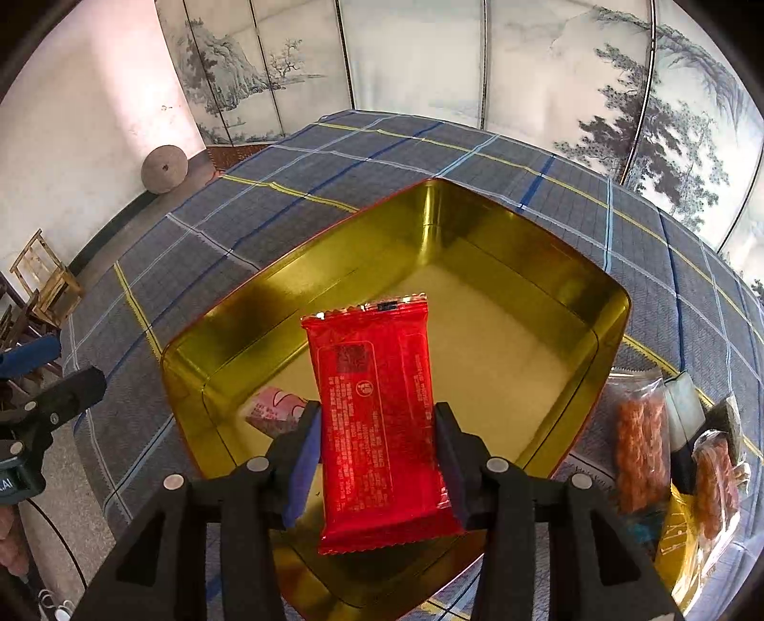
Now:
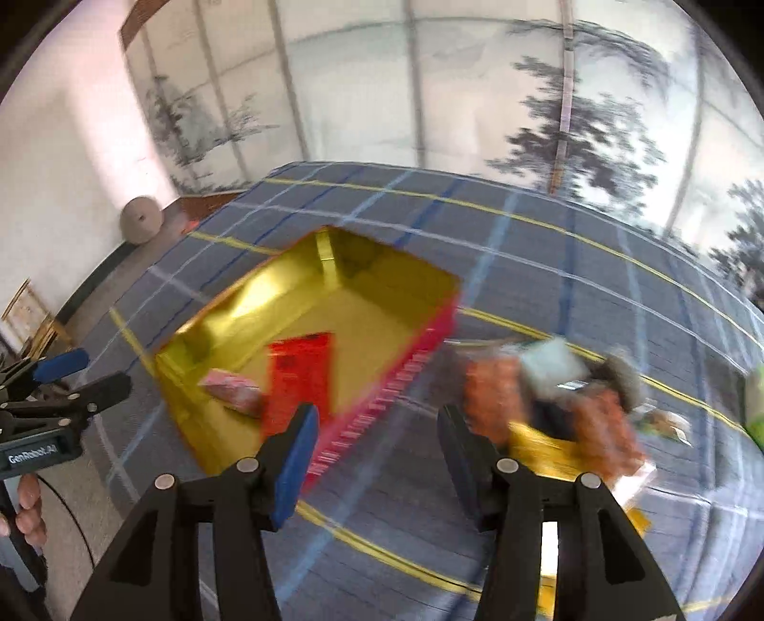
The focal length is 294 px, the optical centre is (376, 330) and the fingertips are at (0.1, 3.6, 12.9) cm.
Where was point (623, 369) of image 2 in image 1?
[734, 419]
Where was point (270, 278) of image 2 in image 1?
[347, 240]
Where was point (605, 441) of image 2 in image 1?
[720, 498]
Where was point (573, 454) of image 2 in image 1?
[692, 510]
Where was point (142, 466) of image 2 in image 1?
[142, 489]
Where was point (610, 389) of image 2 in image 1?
[727, 441]
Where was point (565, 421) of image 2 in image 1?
[693, 474]
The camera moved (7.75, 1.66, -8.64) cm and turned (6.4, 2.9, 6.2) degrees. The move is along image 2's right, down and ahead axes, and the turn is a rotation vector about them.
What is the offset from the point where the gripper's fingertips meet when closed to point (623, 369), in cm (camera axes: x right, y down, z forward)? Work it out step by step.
Same point in image 1: (734, 419)
Lens distortion: too large to triangulate
Estimated depth ≈ 17.1 cm
Right of the camera ≈ 19.8 cm
Down from the camera ≈ 3.1 cm
From the fingertips = (right, down, depth) − fingertips = (19.8, 3.1, 17.1) − (0.1, 3.6, 12.9) = (19.7, -0.5, 4.2) cm
Would the fingertips close on that exact spot? no
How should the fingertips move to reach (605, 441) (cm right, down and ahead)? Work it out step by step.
Same point in image 1: (720, 498)
Lens distortion: too large to triangulate
Estimated depth ≈ 14.1 cm
Right of the camera ≈ 15.3 cm
Down from the camera ≈ 7.4 cm
From the fingertips = (right, down, depth) − fingertips = (15.3, 7.4, 14.1) − (0.1, 3.6, 12.9) = (15.2, 3.8, 1.2) cm
Would the fingertips close on that exact spot? no
